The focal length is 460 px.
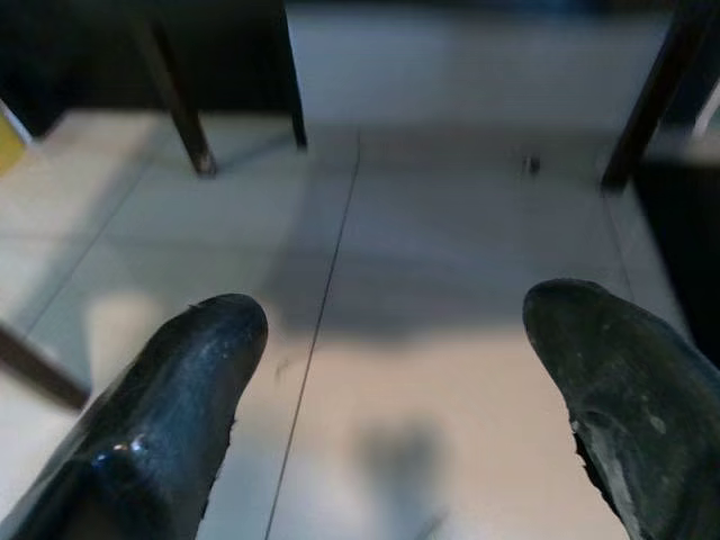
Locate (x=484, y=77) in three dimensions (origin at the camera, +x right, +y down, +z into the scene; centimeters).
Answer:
(24.3, -36.1, 88.1)

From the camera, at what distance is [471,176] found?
0.93 m

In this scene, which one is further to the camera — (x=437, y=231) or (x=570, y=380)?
(x=437, y=231)

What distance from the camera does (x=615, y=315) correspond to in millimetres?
76

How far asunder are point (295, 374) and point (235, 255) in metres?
0.25

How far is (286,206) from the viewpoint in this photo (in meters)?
0.91

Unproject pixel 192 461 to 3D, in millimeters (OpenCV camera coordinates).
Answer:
(-24, 29, 67)

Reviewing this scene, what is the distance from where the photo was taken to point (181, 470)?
0.07m

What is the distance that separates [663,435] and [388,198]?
0.86 metres

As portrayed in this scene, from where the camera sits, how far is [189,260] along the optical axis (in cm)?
84.6

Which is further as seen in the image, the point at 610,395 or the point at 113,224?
the point at 113,224

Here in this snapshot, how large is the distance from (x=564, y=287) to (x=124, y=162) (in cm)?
115.8

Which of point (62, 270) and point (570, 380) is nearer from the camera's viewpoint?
point (570, 380)

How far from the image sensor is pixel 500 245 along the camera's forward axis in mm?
829

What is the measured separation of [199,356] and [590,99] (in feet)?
3.29

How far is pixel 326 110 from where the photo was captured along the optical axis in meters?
0.98

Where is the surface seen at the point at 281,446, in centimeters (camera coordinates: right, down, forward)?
(-11.3, 26.8, 66.5)

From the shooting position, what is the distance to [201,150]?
3.129 ft

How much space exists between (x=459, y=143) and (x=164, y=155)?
681 mm

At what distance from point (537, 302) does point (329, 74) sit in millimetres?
915

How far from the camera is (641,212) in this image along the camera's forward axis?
84.4cm
